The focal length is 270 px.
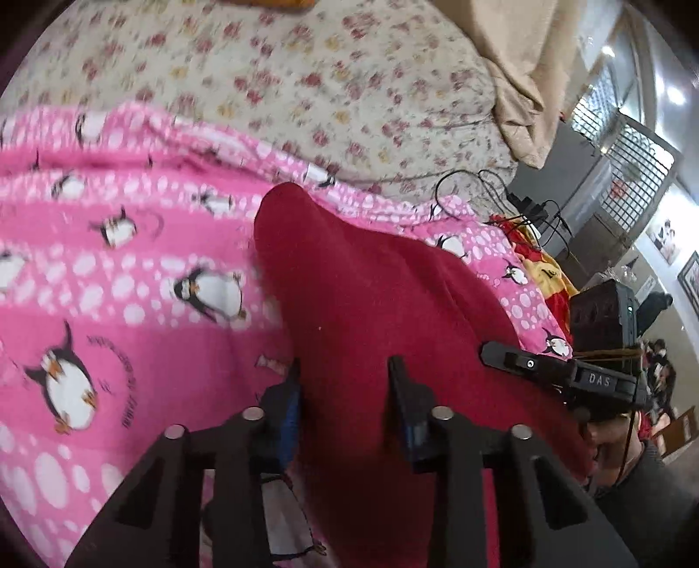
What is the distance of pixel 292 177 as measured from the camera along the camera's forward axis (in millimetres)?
308

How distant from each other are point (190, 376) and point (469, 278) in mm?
220

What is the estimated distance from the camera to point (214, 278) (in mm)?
166

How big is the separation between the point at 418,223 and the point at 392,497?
41.5 cm

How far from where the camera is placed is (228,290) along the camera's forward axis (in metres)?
0.166

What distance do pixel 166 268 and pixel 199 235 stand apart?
0.051 metres

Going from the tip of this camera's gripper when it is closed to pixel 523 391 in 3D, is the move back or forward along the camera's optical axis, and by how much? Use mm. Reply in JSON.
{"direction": "forward", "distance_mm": 38}

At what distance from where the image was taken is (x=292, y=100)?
0.301 meters

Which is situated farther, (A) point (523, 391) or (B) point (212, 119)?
(B) point (212, 119)

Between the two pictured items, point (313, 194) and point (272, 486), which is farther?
point (313, 194)

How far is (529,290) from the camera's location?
1.171ft

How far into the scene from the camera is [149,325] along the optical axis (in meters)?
0.117

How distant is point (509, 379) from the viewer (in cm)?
17.2

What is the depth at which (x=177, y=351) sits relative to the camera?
0.383 feet

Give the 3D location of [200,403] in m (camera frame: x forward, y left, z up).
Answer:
(0.105, 0.070, -0.052)

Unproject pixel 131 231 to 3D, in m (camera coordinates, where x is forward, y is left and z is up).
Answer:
(0.157, 0.173, 0.049)

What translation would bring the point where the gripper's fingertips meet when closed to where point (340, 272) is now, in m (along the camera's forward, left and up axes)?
(0.007, 0.005, 0.045)

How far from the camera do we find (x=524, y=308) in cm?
34.6

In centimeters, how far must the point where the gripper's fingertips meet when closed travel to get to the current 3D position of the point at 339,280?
4.2

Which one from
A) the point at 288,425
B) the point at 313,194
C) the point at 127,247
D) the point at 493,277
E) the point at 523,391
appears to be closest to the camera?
the point at 288,425

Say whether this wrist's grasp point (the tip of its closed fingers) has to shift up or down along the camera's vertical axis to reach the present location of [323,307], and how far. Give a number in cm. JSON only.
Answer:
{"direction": "up", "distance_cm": 2.8}

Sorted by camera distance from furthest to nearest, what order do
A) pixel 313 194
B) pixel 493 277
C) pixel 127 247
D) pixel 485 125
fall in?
pixel 485 125
pixel 493 277
pixel 313 194
pixel 127 247

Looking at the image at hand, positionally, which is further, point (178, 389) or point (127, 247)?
point (127, 247)

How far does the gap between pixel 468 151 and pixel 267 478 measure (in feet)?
2.125

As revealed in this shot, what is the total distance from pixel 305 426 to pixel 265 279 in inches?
4.69

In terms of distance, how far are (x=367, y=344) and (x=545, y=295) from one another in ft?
1.326

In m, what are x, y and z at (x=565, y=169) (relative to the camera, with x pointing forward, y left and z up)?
(0.703, -0.831, 0.476)
